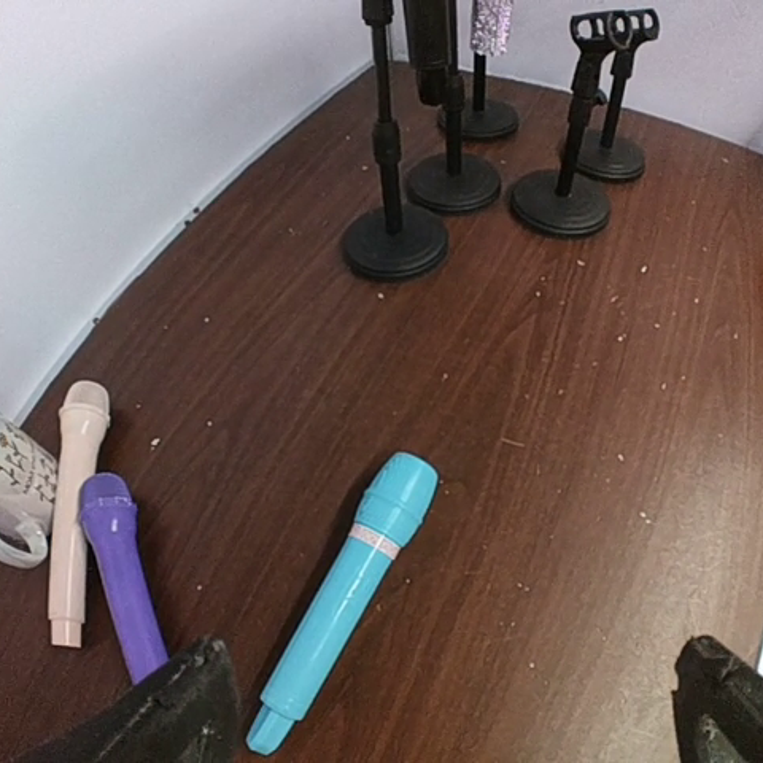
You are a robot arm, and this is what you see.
Vertical direction of the blue microphone seen at (399, 493) from the black microphone seen at (428, 32) in the frame: down
With respect to the fingertips, the blue microphone seen at (399, 493) shows up on the left side of the frame.
The sideways direction that takes the gripper away from the black microphone seen at (428, 32) is right.
